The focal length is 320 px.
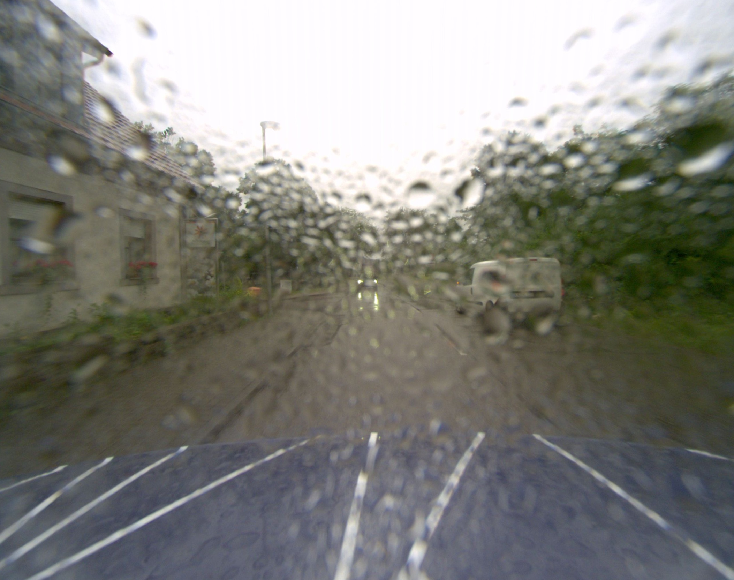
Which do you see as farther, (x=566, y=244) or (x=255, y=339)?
(x=566, y=244)

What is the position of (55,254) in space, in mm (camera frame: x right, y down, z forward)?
(-5936, -692, 6202)

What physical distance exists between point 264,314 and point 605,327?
9.56 meters

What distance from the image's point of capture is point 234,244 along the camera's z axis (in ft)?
86.5

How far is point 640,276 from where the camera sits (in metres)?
7.93

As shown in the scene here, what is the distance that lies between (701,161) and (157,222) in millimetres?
13156

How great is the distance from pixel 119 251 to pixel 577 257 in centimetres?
1271

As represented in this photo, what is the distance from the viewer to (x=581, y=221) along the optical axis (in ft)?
35.7

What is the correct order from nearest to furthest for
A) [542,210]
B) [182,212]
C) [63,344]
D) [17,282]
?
[63,344]
[17,282]
[182,212]
[542,210]

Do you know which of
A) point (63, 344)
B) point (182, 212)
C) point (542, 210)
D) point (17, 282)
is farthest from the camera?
point (542, 210)

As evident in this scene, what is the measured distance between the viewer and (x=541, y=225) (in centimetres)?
1495

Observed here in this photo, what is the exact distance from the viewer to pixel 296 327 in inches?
373

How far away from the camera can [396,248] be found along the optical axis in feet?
189

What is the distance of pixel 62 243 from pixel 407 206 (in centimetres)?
5824

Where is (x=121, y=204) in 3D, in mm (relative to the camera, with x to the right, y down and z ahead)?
(-5792, -2021, 7582)

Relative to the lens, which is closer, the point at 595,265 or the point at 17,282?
the point at 17,282

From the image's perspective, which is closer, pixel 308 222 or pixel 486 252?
pixel 486 252

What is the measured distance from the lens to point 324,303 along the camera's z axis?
16.8 m

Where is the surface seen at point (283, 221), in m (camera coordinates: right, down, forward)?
(-9.04, -7.44, 34.49)

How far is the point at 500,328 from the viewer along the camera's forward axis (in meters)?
8.16

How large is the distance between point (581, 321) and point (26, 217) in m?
12.3

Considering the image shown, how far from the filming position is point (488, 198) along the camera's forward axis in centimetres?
2426

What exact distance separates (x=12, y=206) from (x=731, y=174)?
1251 cm
